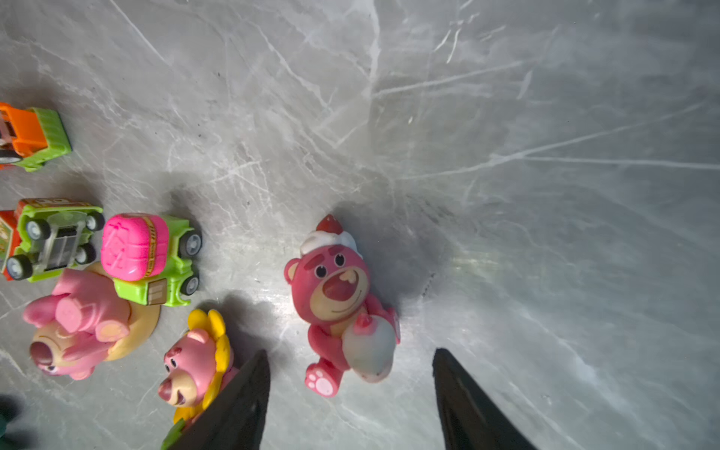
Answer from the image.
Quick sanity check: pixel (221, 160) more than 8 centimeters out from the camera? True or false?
True
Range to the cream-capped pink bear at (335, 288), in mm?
104 millimeters
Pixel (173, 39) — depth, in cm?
13.4 centimeters
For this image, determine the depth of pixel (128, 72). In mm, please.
141 millimeters
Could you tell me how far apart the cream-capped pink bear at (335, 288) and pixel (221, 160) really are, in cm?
9.2 centimeters
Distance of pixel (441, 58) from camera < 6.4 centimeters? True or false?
False
